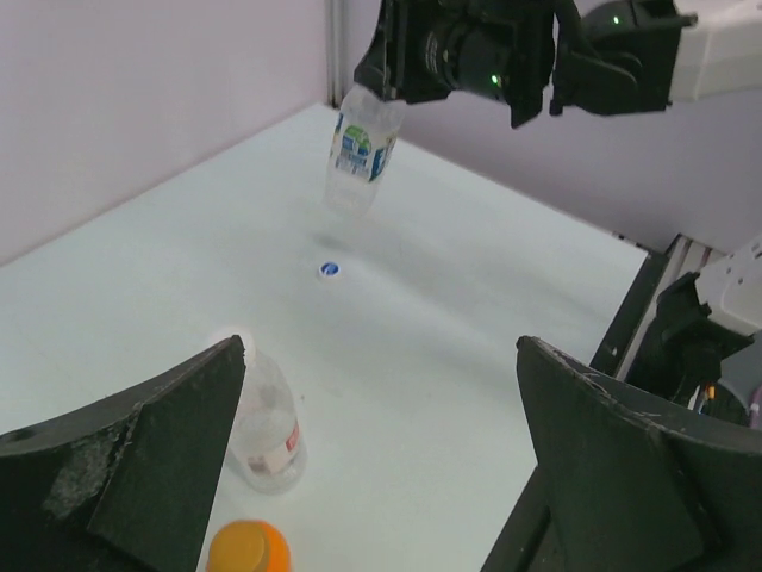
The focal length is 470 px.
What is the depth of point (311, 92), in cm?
99.5
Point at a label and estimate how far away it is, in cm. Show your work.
Pixel: (274, 461)
Opposite edges: (254, 472), (297, 440)
Size in pixels = √((297 − 254)² + (472 − 440)²) = 54 px
Physical size ≈ 4.6 cm
Depth = focal length × physical size / size in pixels = 470 × 4.6 / 54 = 40.0 cm
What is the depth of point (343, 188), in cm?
56.7
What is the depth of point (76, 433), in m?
0.073
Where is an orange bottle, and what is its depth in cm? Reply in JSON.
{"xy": [247, 545], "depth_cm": 32.1}
